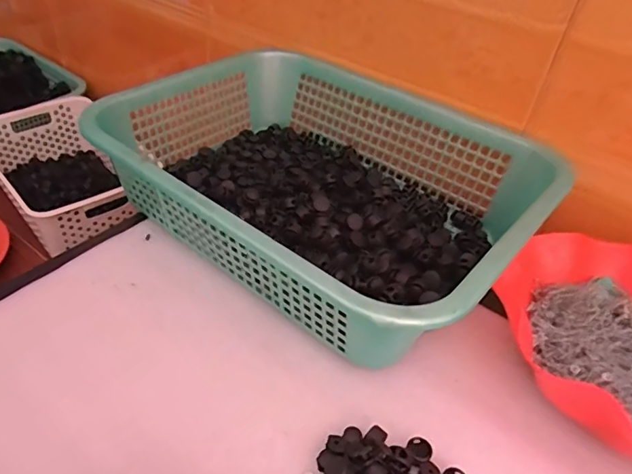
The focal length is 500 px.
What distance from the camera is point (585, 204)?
499 millimetres

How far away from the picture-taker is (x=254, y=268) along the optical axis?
0.408 meters

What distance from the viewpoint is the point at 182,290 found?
1.505ft

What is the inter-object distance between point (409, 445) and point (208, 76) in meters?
0.441

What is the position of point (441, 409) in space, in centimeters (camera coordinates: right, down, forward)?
(8.9, 12.3, 36.8)

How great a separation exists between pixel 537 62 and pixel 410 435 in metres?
0.349

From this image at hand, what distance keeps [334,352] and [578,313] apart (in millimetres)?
203

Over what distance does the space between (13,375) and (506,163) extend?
0.495 meters

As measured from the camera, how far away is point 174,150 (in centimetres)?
56.7

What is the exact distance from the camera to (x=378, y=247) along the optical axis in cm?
46.1

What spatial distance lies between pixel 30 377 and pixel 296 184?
309mm

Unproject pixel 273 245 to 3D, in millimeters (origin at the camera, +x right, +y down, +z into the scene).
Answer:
(-30, 6, 354)

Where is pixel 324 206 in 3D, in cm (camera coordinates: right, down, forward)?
(0.7, -3.1, 50.7)

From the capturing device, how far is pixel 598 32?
1.438ft

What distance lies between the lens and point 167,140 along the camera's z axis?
554mm

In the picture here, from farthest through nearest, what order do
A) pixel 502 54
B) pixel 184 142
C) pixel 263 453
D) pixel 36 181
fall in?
1. pixel 36 181
2. pixel 184 142
3. pixel 502 54
4. pixel 263 453

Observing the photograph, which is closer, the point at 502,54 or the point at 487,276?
the point at 487,276

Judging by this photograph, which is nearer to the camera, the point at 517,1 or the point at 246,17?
the point at 517,1

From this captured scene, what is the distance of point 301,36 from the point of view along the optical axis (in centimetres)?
63.7

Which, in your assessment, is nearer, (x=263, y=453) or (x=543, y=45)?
(x=263, y=453)

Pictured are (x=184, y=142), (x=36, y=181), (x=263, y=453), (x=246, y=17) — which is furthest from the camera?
(x=36, y=181)

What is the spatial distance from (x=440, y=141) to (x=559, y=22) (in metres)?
0.149

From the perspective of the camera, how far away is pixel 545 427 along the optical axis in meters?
0.366
